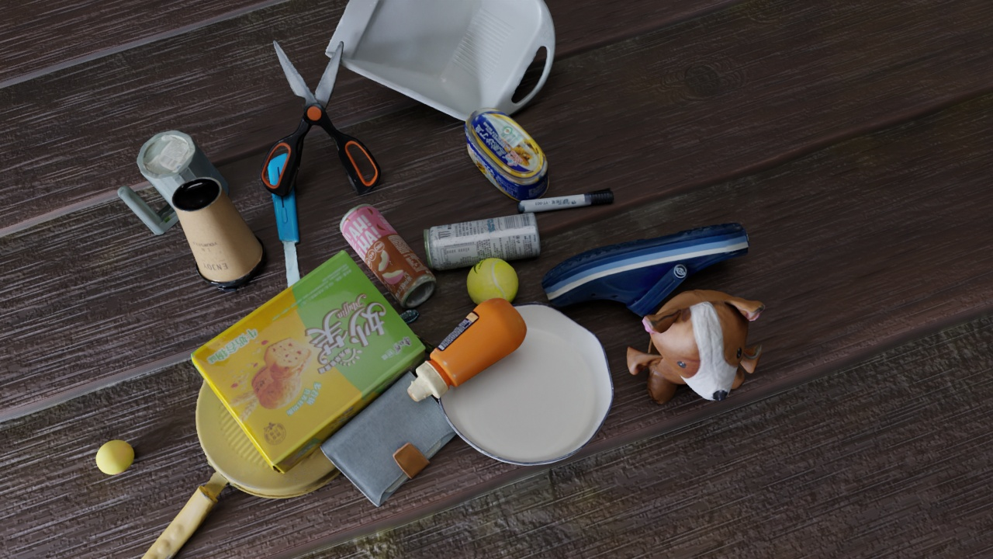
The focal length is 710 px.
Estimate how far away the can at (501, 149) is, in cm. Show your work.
Opposite edges: (468, 117), (544, 193)
Real size ≈ 14.9 cm
Size in the image = √((544 - 468)² + (193 - 117)²) = 107 px
Depth = focal length · real size / size in the image = 710 · 14.9 / 107 = 98.9 cm
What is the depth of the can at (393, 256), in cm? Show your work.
Opposite edges: (348, 210), (426, 300)
Real size ≈ 15.5 cm
Size in the image = √((426 - 348)² + (300 - 210)²) = 119 px
Depth = focal length · real size / size in the image = 710 · 15.5 / 119 = 92.5 cm
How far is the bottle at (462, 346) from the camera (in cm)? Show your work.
Opposite edges: (407, 393), (524, 319)
Real size ≈ 15.4 cm
Size in the image = √((524 - 407)² + (393 - 319)²) = 138 px
Depth = focal length · real size / size in the image = 710 · 15.4 / 138 = 79.2 cm
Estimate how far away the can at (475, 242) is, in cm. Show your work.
Opposite edges: (425, 250), (539, 234)
Real size ≈ 14.9 cm
Size in the image = √((539 - 425)² + (250 - 234)²) = 115 px
Depth = focal length · real size / size in the image = 710 · 14.9 / 115 = 92.0 cm
